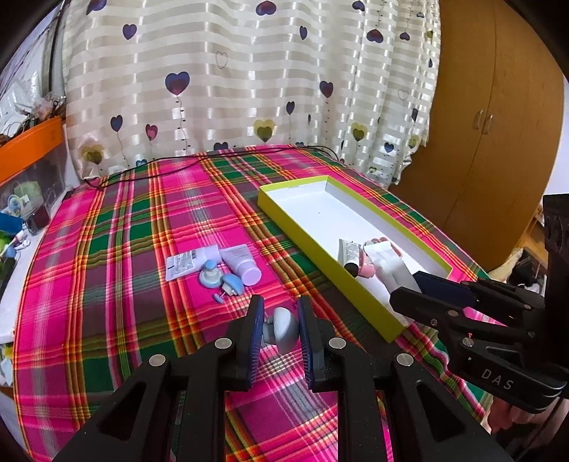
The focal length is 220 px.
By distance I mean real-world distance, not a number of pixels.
The spot at 99,295 is how far from the spot at 208,197?
Answer: Somewhere around 24.4 cm.
The spot at 173,86 is how far from the spot at 367,190?
Answer: Somewhere around 54.5 cm.
The spot at 329,226 is how far from the spot at 274,204?
Answer: Somewhere around 9.0 cm.
Verify: the spot at 99,295 has smaller depth from the camera than the spot at 208,197. True or false?
Answer: True.
